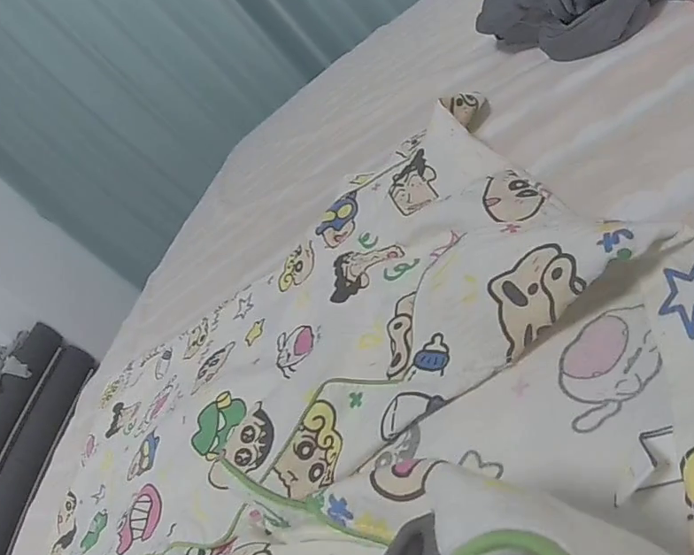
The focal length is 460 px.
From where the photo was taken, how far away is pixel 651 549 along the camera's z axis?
0.267 feet

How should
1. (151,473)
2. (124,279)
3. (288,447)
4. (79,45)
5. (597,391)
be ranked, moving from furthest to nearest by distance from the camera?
1. (124,279)
2. (79,45)
3. (151,473)
4. (288,447)
5. (597,391)

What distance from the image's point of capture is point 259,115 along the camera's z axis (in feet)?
5.627

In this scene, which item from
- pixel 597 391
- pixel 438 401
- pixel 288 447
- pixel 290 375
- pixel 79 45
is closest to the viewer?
pixel 597 391

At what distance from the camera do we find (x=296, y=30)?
1.466m

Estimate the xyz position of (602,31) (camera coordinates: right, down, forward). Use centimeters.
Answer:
(16.7, -17.1, 25.8)

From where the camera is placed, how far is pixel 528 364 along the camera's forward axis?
15.8 centimetres

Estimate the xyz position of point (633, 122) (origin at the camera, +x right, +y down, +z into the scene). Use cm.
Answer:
(14.6, -8.2, 20.2)

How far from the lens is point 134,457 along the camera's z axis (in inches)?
15.23

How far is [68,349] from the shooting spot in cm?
207.6

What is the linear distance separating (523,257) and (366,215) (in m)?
0.183

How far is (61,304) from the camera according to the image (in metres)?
2.159

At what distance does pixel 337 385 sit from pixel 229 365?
155 millimetres

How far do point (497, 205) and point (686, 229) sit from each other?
0.305ft

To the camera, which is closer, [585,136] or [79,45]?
[585,136]

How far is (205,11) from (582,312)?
5.628 feet

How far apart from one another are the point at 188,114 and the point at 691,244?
1.913 meters

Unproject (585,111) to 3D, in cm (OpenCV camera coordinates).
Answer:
(13.9, -10.0, 24.0)

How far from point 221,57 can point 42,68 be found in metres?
0.828

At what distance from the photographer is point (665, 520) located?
0.295ft

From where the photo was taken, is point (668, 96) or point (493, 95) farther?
point (493, 95)

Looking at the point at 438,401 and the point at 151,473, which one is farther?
the point at 151,473

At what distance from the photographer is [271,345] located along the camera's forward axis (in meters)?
0.320
